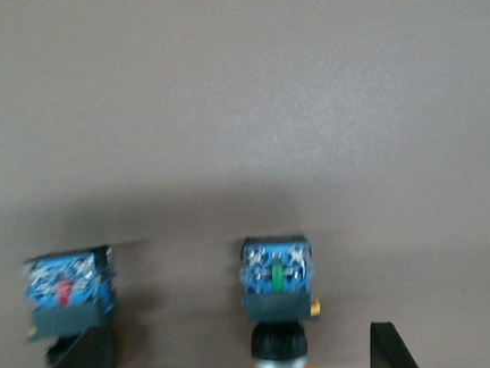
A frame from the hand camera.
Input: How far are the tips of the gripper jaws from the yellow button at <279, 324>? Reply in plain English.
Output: Straight-line range from the fingertips to the yellow button at <279, 324>: 0.07 m.
